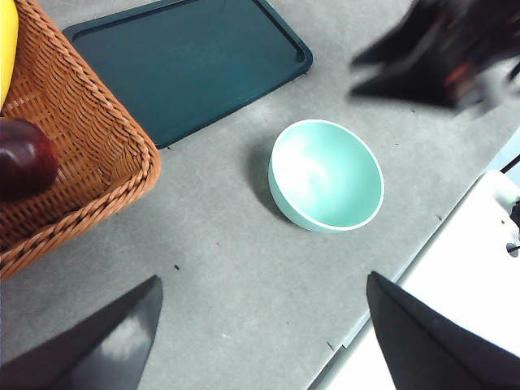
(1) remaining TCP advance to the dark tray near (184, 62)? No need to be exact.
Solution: Approx. 13 in.
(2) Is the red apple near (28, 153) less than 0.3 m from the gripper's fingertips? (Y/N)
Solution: Y
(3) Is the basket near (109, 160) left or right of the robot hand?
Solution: Easy: left.
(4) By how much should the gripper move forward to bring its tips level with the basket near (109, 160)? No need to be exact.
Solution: 8 in more.
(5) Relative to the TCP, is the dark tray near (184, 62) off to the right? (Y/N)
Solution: N
